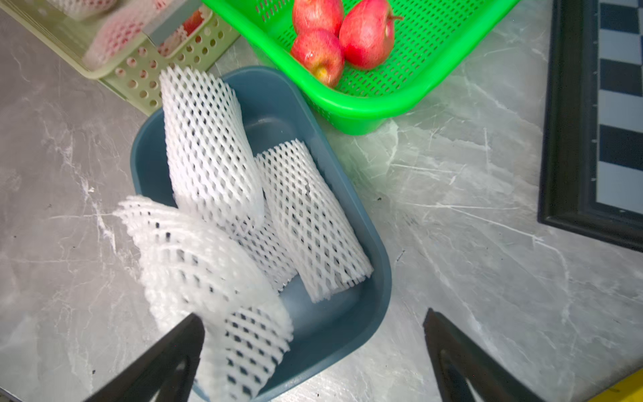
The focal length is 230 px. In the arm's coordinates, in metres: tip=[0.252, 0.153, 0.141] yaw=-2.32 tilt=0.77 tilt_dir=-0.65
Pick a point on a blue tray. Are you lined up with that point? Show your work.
Blue tray: at (336, 324)
Spot straight below the gripper: (326, 300)
Offset right in the picture ≈ 0.007 m
Offset up in the picture ≈ -0.022 m
Picture right, in the arm's axes = (cos(yaw), sin(yaw)) = (cos(-2.32), sin(-2.32)) = (-0.681, -0.732)
Picture up, in the arm's axes = (-sin(yaw), cos(yaw)) = (0.732, -0.681)
Move = offset right × picture right + offset up × picture up = 0.007 × (-0.681, -0.732) + (-0.022) × (0.732, -0.681) = (-0.021, 0.010) m
New position = tip + move = (0.252, 0.153) + (-0.021, 0.010) = (0.231, 0.163) m
Distance to move = √((-0.021)² + 0.010²) = 0.023 m
Lined up (within 0.02 m)? 0.023 ≥ 0.02, so no
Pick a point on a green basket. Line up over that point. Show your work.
Green basket: at (443, 28)
Spot straight below the gripper: (326, 300)
Offset right in the picture ≈ 0.152 m
Offset up in the picture ≈ 0.297 m
Picture right, in the arm's axes = (cos(yaw), sin(yaw)) = (cos(-2.32), sin(-2.32)) = (-0.681, -0.732)
Picture up, in the arm's axes = (-sin(yaw), cos(yaw)) = (0.732, -0.681)
Move = offset right × picture right + offset up × picture up = 0.152 × (-0.681, -0.732) + 0.297 × (0.732, -0.681) = (0.114, -0.314) m
New position = tip + move = (0.252, 0.153) + (0.114, -0.314) = (0.366, -0.161) m
Distance to move = √(0.114² + (-0.314)²) = 0.334 m
Lined up before the move (within 0.02 m)? 0.334 ≥ 0.02, so no
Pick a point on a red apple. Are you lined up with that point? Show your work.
Red apple: at (315, 51)
Spot straight below the gripper: (326, 300)
Offset right in the picture ≈ -0.006 m
Offset up in the picture ≈ 0.218 m
Picture right, in the arm's axes = (cos(yaw), sin(yaw)) = (cos(-2.32), sin(-2.32)) = (-0.681, -0.732)
Picture up, in the arm's axes = (-sin(yaw), cos(yaw)) = (0.732, -0.681)
Move = offset right × picture right + offset up × picture up = -0.006 × (-0.681, -0.732) + 0.218 × (0.732, -0.681) = (0.164, -0.144) m
New position = tip + move = (0.252, 0.153) + (0.164, -0.144) = (0.416, 0.009) m
Distance to move = √(0.164² + (-0.144)²) = 0.218 m
Lined up (within 0.02 m)? 0.218 ≥ 0.02, so no
